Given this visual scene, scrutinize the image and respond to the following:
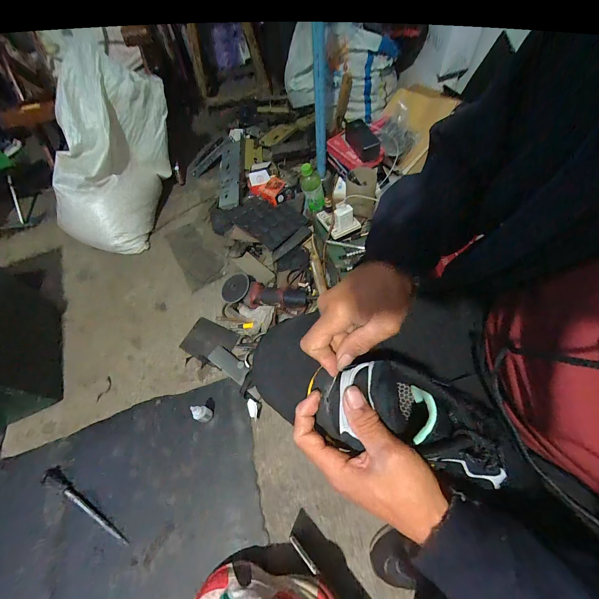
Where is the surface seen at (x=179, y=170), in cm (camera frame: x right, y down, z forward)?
(-42.5, -45.9, 101.3)

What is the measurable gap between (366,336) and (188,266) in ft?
2.661

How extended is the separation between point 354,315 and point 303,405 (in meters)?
0.098

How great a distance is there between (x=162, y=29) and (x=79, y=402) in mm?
1117

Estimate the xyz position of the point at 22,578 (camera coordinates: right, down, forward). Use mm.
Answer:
(-546, 552, 565)

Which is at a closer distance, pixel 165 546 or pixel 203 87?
pixel 165 546

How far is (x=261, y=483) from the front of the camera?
0.630 metres

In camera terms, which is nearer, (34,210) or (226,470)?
(226,470)

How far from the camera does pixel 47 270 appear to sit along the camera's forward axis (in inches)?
36.12

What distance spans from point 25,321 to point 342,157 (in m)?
1.008

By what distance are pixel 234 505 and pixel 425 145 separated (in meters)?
0.978

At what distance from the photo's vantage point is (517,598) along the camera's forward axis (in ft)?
0.599

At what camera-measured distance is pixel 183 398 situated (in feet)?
2.434

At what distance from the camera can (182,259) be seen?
94.5 centimetres

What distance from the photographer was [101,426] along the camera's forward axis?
711 millimetres

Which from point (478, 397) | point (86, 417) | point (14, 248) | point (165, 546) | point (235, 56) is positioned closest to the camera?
point (478, 397)

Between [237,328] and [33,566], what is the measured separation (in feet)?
2.061

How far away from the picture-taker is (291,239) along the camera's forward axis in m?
0.892

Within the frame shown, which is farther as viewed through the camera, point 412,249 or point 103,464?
point 103,464

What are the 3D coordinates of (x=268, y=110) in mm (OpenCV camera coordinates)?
(-109, -665, 1007)

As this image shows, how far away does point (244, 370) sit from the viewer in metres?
0.758

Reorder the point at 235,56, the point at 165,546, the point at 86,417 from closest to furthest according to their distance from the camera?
the point at 165,546 → the point at 86,417 → the point at 235,56

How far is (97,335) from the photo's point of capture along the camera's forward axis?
81.9 cm
